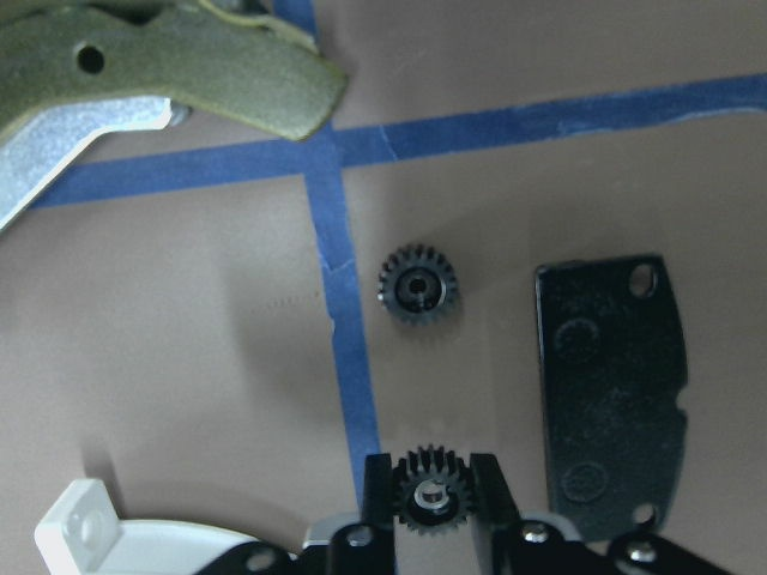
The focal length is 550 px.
Which way must you shift to be aligned with the olive brake shoe at <181, 60>: left or right? -> left
For the gripper to line up with the olive brake shoe at <181, 60>, what vertical move in the tool frame is needed? Answer in m. -> up 0.11
Hey, is the small black bearing gear at <428, 507> within 0.03 metres of your fingertips right now? -> Yes.
